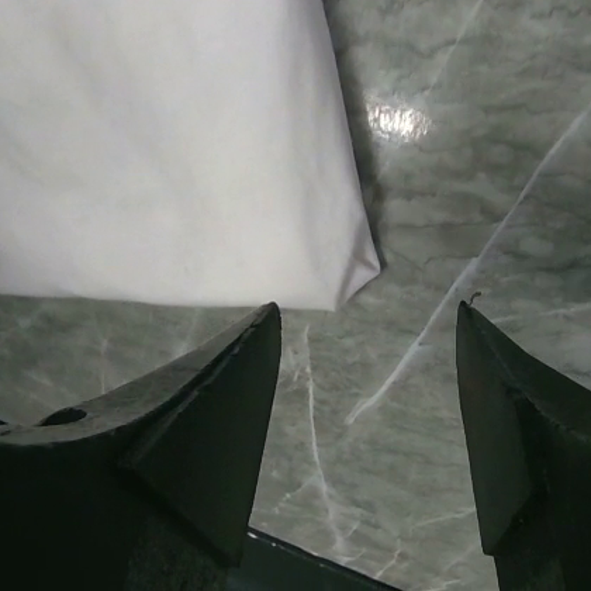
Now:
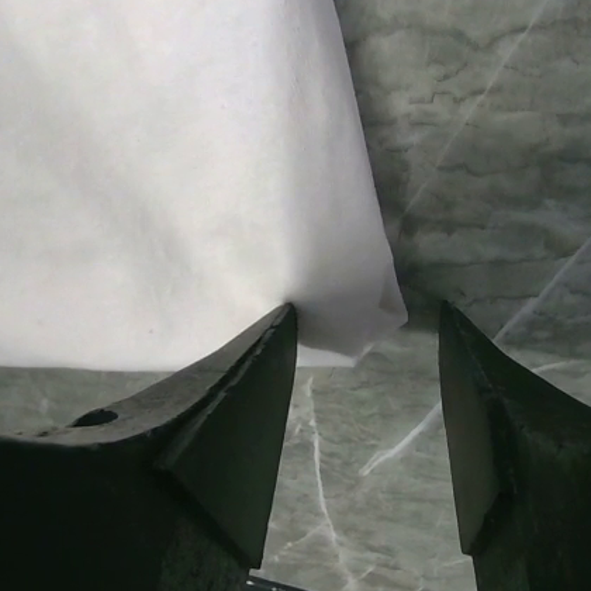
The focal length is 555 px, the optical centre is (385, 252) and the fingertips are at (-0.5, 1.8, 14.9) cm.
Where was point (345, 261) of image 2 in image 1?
[329, 216]
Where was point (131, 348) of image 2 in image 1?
[172, 284]
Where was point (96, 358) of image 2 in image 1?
[147, 291]
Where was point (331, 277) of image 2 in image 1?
[319, 230]
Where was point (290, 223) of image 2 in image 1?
[290, 183]
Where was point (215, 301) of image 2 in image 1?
[236, 248]
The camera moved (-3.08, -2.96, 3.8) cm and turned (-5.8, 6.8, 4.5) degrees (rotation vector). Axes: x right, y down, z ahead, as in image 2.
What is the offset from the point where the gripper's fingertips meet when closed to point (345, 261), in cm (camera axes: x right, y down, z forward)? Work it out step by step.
Match in image 1: (329, 216)
Lens distortion: small
Corrected for the turn = (329, 216) rotated by (5.8, -6.8, -4.5) degrees = (255, 165)
Parallax in y = 165 − 261 = -96 px
Pixels from centre = 165 − 252 = -87 px
Depth = (focal length × move down − pixels from centre × move ahead) ÷ parallax = (555 × (-2.96) − (-87) × 3.8) ÷ (-96) = (-1642.8 − (-330.6)) ÷ (-96) = -1312.2 ÷ (-96) = 13.7 cm
Right of the camera = (x − centre x) × depth ÷ focal length = (345 − 385) × 13.7 ÷ 555 = -1.0 cm
Down from the camera = (y − centre y) × depth ÷ focal length = (261 − 252) × 13.7 ÷ 555 = 0.2 cm
From the fingertips = (right, down, depth) − fingertips = (-1.0, 0.2, 13.7) − (-0.5, 1.8, 14.9) = (-0.5, -1.6, -1.2) cm
Between the fingers? no
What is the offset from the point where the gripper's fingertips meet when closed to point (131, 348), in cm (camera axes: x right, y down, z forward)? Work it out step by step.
Match in image 1: (172, 284)
Lens distortion: small
Corrected for the turn = (172, 284) rotated by (5.8, -6.8, -4.5) degrees = (94, 248)
Parallax in y = 248 − 348 = -100 px
Pixels from centre = 248 − 252 = -4 px
Depth = (focal length × move down − pixels from centre × move ahead) ÷ parallax = (555 × (-2.96) − (-4) × 3.8) ÷ (-100) = (-1642.8 − (-15.2)) ÷ (-100) = -1627.6 ÷ (-100) = 16.3 cm
Right of the camera = (x − centre x) × depth ÷ focal length = (131 − 385) × 16.3 ÷ 555 = -7.5 cm
Down from the camera = (y − centre y) × depth ÷ focal length = (348 − 252) × 16.3 ÷ 555 = 2.8 cm
From the fingertips = (right, down, depth) − fingertips = (-7.5, 2.8, 16.3) − (-0.5, 1.8, 14.9) = (-7.0, 1.0, 1.4) cm
Between the fingers? no
